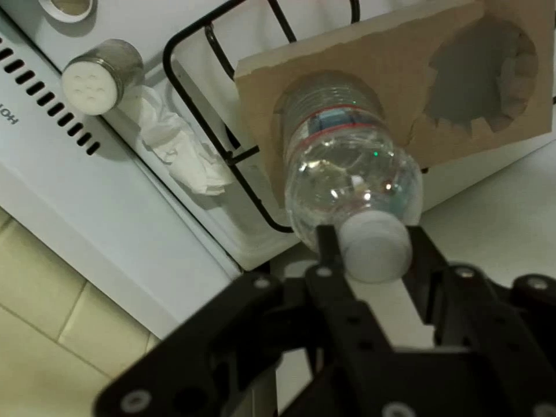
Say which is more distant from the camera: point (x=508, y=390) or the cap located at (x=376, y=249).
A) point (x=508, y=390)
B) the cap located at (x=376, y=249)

B

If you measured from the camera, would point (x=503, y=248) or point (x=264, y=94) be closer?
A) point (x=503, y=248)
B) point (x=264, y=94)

B

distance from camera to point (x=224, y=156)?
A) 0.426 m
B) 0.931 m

A

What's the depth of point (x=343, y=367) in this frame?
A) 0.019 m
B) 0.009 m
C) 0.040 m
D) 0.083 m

D

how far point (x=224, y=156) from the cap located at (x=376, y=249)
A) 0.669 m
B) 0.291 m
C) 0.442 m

B

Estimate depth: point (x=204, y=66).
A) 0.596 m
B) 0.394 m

B

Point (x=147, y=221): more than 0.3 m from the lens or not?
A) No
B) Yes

B

